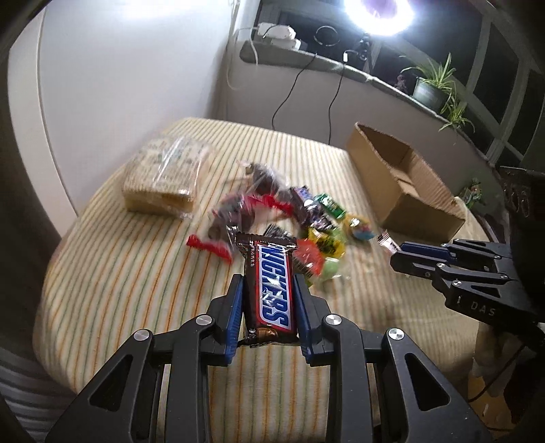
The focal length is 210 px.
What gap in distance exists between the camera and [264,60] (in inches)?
19.78

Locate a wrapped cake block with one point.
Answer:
[167, 177]

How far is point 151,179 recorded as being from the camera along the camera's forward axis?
170 mm

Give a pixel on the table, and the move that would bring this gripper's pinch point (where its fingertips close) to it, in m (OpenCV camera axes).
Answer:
[102, 272], offset (-0.142, 0.004, 0.001)

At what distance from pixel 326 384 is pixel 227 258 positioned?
5.01 inches

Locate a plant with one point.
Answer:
(431, 85)

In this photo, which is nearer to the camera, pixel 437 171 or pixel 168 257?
pixel 168 257

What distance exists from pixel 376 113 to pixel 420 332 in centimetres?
68.8

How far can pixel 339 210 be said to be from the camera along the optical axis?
0.25 meters

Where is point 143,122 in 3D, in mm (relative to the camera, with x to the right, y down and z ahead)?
(-211, -174, 271)

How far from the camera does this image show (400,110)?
0.55 m

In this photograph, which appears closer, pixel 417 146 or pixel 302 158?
pixel 302 158

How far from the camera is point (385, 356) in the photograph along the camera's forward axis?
2.42 inches

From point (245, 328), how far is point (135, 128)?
330 mm

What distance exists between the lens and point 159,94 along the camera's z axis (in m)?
0.28

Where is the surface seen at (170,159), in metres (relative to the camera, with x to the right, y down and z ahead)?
(-0.103, -0.070, 0.192)

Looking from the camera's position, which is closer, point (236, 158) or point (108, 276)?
point (108, 276)

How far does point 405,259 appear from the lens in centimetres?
14.9

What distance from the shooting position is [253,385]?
0.359 ft

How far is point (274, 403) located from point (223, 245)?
12.8 centimetres
